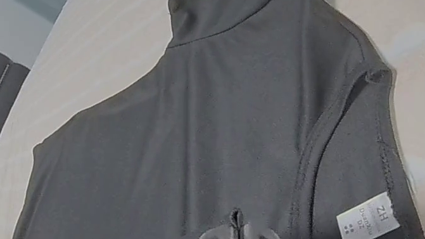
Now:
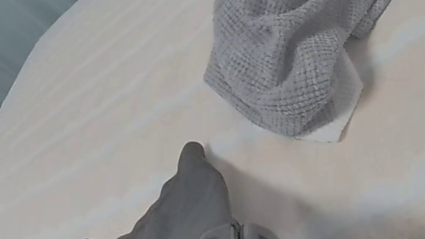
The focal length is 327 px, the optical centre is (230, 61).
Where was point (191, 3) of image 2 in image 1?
out of view
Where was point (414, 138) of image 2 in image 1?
out of view
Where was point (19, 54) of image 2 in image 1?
out of view
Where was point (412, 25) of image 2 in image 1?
out of view
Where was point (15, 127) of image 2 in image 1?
out of view
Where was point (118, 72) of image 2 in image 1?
out of view
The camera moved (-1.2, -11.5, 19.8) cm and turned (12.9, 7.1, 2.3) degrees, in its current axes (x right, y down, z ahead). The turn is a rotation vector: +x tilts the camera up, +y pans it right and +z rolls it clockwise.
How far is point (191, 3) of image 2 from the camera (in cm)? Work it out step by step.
Same point in image 1: out of view, so can't triangulate
Depth by eye ≈ 39.2 cm
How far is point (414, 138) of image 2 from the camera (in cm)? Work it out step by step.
Same point in image 1: out of view, so can't triangulate
Depth by eye ≈ 13.5 cm
